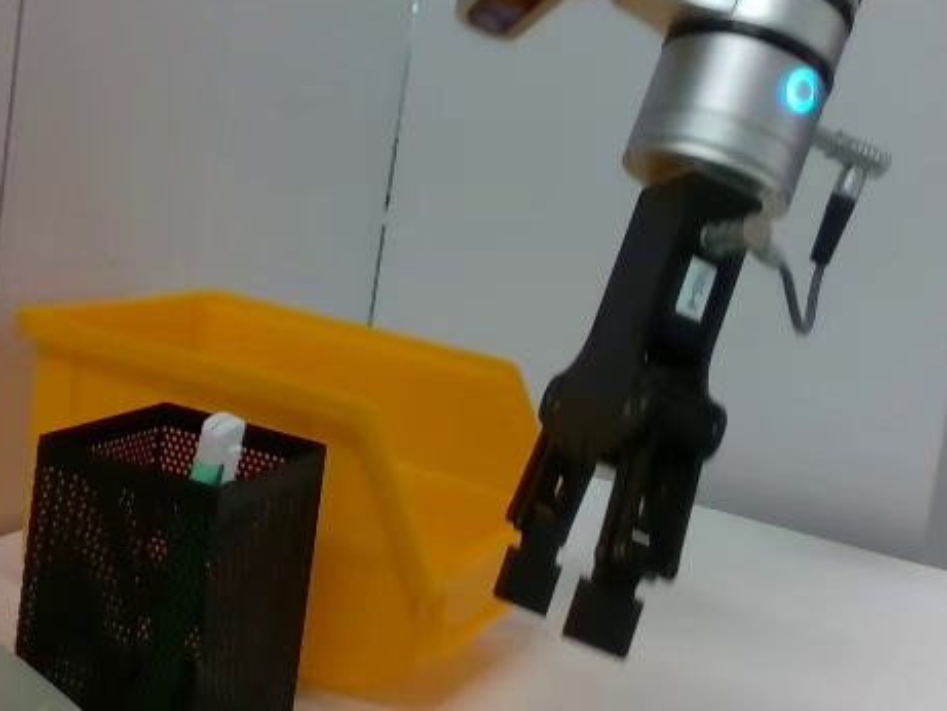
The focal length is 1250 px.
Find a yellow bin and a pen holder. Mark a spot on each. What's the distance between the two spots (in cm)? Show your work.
Yellow bin: pixel (428, 428), depth ≈ 60.5 cm
Pen holder: pixel (163, 599), depth ≈ 39.2 cm
Offset in the image plane ≈ 9.2 cm
Depth offset = 60.5 - 39.2 = 21.3 cm
Total distance = √(offset in the image plane² + depth offset²) = √(9.2² + 21.3²) = 23.2 cm
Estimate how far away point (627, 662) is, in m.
0.57
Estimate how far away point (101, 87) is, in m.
0.64
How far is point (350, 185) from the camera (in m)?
0.90
